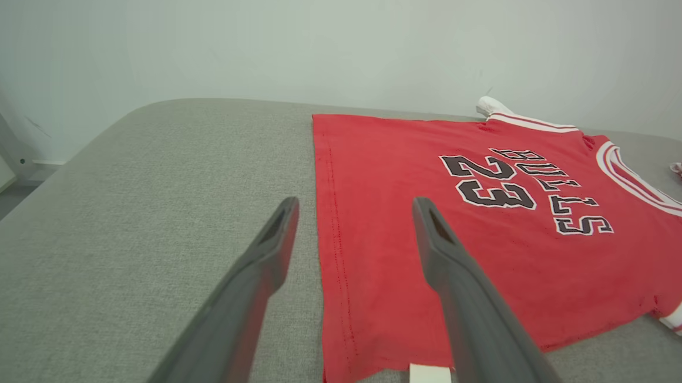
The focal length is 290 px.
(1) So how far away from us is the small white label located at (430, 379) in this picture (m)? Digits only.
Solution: 0.163
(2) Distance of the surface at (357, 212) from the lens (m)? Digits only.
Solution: 0.248
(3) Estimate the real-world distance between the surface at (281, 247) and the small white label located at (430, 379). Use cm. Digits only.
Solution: 13.7
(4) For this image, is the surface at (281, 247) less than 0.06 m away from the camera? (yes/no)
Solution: no
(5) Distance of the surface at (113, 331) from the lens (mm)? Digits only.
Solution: 179
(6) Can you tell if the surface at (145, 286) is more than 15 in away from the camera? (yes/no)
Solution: no
